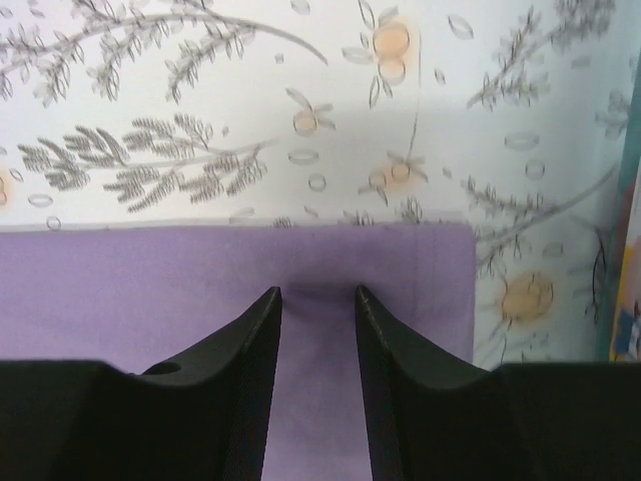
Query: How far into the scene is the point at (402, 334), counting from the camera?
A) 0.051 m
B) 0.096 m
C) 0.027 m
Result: B
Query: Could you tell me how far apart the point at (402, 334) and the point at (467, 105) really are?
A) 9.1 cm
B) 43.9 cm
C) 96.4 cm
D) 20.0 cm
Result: A
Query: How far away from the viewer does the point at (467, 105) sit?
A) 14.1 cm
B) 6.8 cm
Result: A
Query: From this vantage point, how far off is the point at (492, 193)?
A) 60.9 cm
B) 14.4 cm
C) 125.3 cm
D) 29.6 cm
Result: B
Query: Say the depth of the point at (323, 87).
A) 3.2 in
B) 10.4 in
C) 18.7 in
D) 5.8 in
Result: D
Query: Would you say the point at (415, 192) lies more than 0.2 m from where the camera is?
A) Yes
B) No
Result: B
